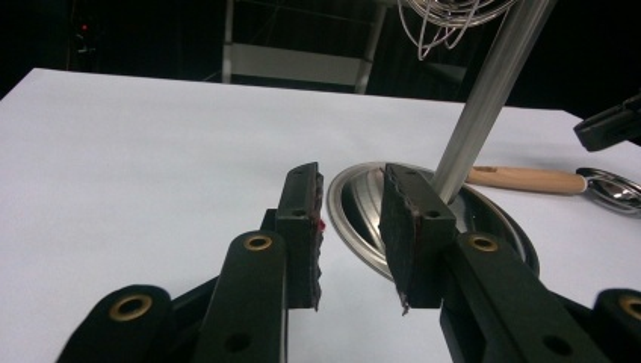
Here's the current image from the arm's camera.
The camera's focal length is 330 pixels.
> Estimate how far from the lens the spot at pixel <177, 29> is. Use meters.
1.402 m.
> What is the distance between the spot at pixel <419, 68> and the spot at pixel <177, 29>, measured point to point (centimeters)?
141.3 cm.
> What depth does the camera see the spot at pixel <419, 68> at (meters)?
2.075 m.
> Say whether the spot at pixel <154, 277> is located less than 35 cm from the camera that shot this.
Yes.
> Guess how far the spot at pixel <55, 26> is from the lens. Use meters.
1.097 m.
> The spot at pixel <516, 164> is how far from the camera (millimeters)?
359 mm.
